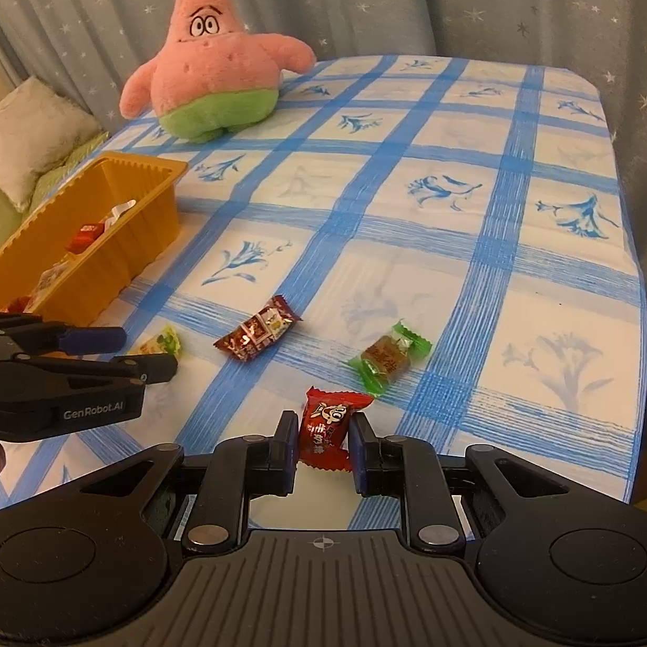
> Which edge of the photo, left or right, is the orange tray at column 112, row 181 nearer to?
left
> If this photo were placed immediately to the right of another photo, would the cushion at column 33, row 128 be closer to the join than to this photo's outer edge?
yes
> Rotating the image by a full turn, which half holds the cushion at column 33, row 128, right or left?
left
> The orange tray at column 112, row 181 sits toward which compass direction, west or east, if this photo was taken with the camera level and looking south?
east
